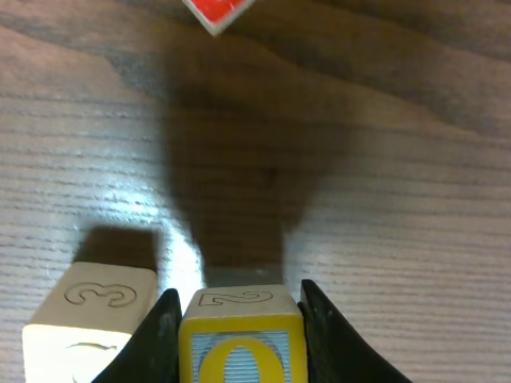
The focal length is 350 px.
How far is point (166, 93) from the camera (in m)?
0.098
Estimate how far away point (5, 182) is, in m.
0.105
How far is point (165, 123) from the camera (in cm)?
10.1
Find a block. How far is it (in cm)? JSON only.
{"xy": [242, 331], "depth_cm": 7.8}
